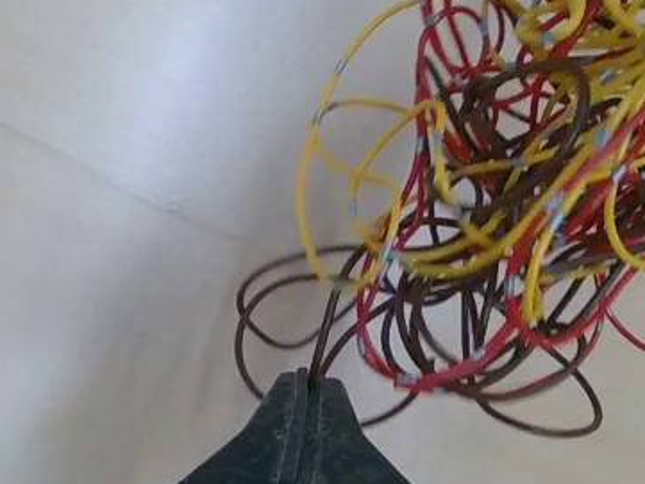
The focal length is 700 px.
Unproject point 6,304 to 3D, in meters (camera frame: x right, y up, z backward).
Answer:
(-0.092, -0.018, -0.203)

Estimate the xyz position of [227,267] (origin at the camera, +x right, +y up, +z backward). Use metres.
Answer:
(-0.030, -0.008, -0.223)

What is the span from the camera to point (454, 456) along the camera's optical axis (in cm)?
23.5

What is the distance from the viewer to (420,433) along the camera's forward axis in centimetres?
23.3

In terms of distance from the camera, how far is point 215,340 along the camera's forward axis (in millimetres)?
218

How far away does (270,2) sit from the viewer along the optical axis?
0.795 feet

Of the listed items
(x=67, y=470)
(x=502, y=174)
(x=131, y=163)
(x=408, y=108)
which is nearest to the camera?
(x=502, y=174)

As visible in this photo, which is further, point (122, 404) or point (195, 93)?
point (195, 93)

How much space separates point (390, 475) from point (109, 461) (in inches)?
5.52

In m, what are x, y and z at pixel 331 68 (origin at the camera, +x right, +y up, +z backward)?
(0.003, 0.059, -0.245)

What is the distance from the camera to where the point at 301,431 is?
0.106 meters

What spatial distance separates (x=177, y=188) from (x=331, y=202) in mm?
51

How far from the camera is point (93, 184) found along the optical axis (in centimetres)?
21.6

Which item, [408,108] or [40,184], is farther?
[408,108]

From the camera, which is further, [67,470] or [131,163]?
[131,163]

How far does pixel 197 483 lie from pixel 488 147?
8.7 centimetres

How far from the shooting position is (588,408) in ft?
0.833

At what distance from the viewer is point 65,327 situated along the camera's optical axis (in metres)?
0.206

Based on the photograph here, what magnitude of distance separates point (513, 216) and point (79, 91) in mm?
149

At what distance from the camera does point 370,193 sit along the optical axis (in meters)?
0.241

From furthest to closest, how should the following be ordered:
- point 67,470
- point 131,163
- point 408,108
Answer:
point 408,108 > point 131,163 > point 67,470

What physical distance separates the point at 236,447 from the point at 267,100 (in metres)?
0.157

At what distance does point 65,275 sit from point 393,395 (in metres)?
0.111
